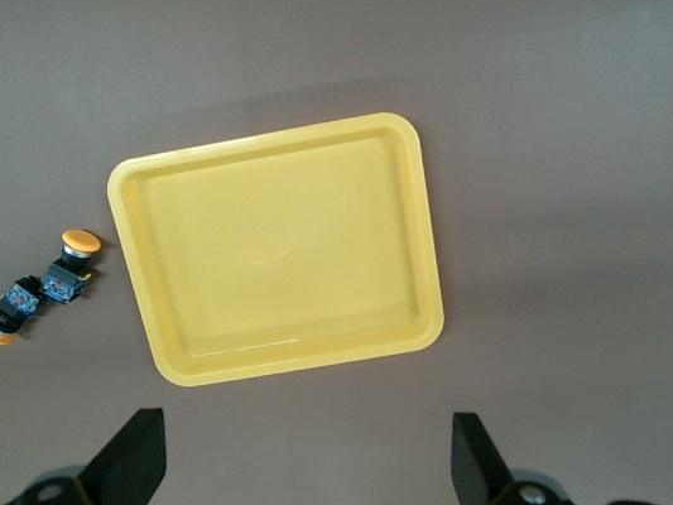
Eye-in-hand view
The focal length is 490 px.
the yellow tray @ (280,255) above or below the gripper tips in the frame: above
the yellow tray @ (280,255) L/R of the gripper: left
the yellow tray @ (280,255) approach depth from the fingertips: 39.6 centimeters
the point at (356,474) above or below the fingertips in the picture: below
